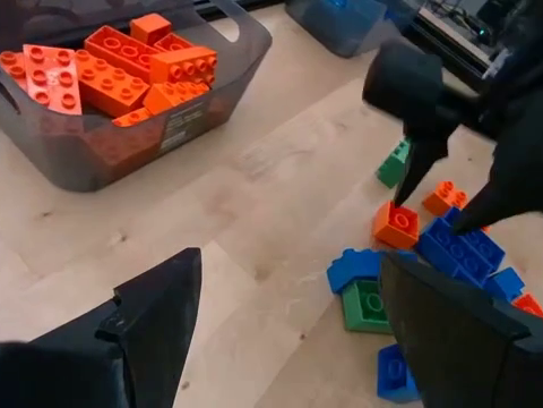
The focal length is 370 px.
Check whether the spot at (456, 52) lies at a greater depth than the spot at (32, 248). Reply YES or NO.

YES

How far is the spot at (32, 248) to the spot at (51, 47)?

17.7 cm

hey which is further back, the spot at (479, 303) or the spot at (526, 228)

the spot at (526, 228)

